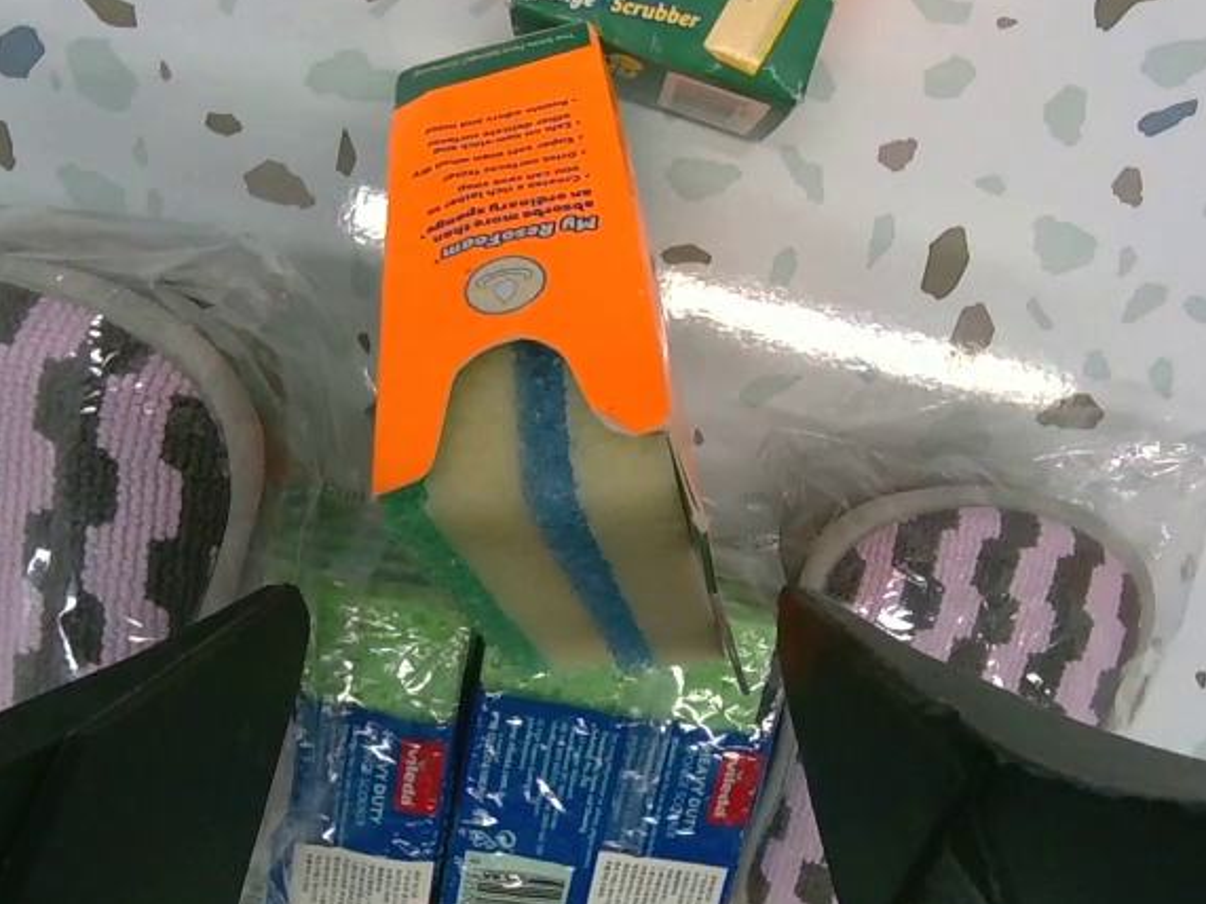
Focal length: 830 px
Q1. If the camera fired its flash, would the blue-green packs catch less of that light than the orange pack?
a: no
b: yes
A1. b: yes

Q2. Trimming the picture strip by strip from its top, does the blue-green packs survive longer than the orange pack?
a: no
b: yes
A2. b: yes

